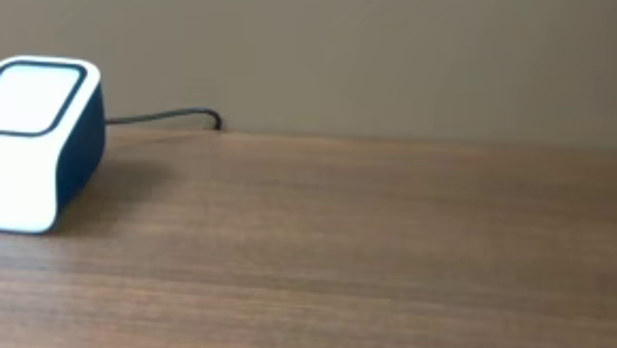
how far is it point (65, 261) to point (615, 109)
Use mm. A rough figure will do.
474 millimeters
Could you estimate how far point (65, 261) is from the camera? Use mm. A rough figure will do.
450 millimeters
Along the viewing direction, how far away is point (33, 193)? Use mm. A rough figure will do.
463 millimeters
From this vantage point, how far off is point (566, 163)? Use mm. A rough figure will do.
600 millimeters
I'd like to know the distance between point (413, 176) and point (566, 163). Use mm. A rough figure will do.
144 millimeters
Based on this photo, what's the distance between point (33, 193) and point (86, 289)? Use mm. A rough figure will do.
84 millimeters
